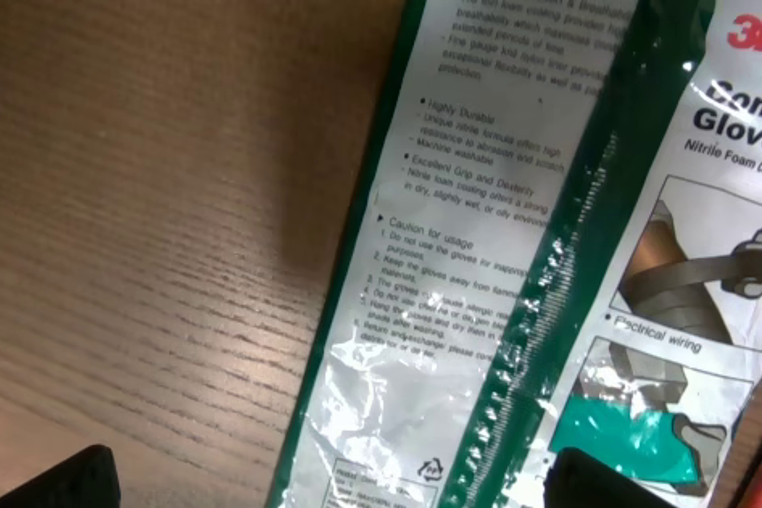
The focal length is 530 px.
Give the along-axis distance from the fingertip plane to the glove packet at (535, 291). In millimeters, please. 63 millimeters.
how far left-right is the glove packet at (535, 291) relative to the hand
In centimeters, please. 6.0 centimeters to the right.
